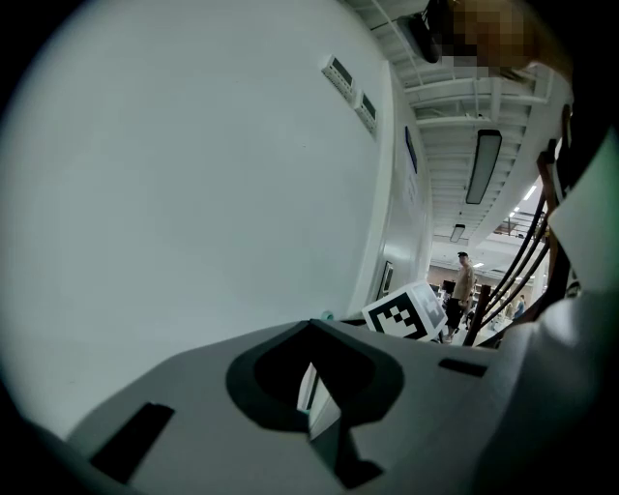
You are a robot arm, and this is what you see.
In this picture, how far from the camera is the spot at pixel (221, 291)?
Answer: 136 mm
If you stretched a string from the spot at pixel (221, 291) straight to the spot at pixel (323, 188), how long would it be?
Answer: 197 mm
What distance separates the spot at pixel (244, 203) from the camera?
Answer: 141 mm
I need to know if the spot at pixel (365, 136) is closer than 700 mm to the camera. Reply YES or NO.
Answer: YES
